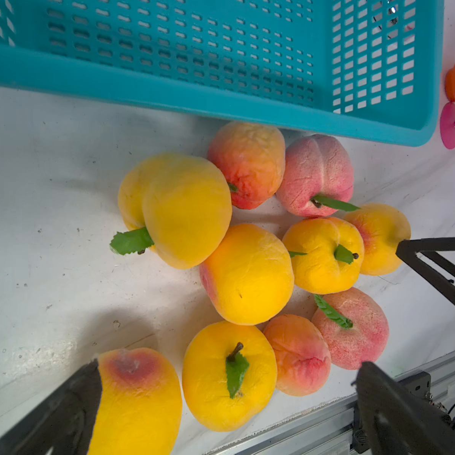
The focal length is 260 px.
* **fingertip aim correction toward the turquoise basket at (332,67):** 127 millimeters right, then 109 millimeters up
* **the blushed peach at (297,342) distance from lens:** 233 millimeters
* **the blushed peach at (297,342) lateral position vs fingertips:** 71 millimeters right
* **forward distance from the jaw tips along the gripper's pointing direction to the turquoise basket at (332,67):** 272 millimeters
